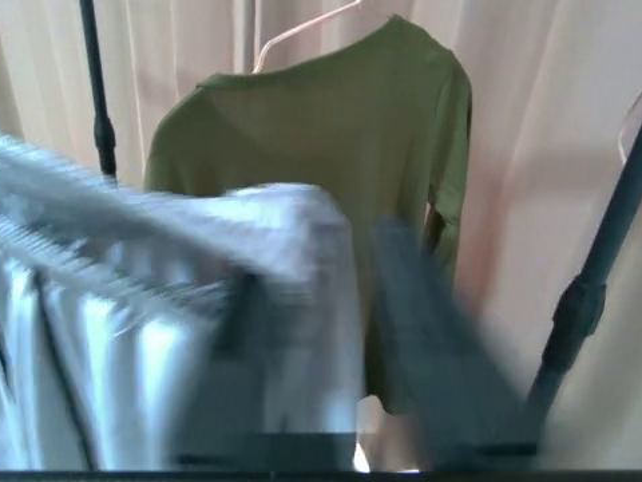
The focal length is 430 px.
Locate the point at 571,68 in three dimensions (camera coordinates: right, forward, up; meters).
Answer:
(0.299, 0.529, 0.205)

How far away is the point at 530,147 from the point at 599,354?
329 millimetres

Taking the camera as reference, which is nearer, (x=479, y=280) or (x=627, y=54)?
(x=627, y=54)

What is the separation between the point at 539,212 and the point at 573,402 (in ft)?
1.067

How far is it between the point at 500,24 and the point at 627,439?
25.46 inches

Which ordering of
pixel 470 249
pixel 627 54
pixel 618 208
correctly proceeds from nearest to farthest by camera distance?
pixel 618 208 < pixel 627 54 < pixel 470 249

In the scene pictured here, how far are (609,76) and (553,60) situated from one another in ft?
0.208

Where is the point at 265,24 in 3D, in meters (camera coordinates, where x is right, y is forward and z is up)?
(-0.087, 0.674, 0.338)

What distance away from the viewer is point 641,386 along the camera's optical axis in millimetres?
648

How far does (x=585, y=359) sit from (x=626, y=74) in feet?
1.337

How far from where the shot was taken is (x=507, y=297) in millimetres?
701

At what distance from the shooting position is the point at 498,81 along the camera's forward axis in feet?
1.872

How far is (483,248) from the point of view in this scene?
2.232 feet

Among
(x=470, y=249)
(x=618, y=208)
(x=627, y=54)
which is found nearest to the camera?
(x=618, y=208)

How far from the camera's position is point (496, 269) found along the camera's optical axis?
0.688 m

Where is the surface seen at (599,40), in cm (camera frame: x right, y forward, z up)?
(31.7, 50.4, 22.7)

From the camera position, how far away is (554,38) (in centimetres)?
52.2

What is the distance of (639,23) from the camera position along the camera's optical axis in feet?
1.576

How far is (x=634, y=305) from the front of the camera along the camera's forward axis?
0.612 m

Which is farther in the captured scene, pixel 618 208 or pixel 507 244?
pixel 507 244

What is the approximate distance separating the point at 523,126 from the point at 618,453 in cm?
54.4

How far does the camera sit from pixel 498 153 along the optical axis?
0.611 metres
